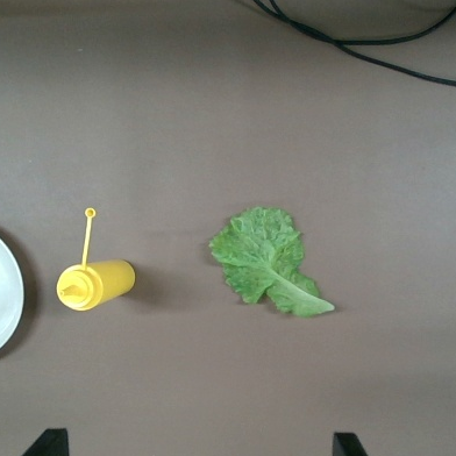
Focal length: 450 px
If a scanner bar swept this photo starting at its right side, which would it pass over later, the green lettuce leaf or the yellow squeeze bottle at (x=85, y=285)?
the yellow squeeze bottle
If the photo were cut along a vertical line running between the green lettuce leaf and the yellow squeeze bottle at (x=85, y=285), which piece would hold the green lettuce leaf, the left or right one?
right
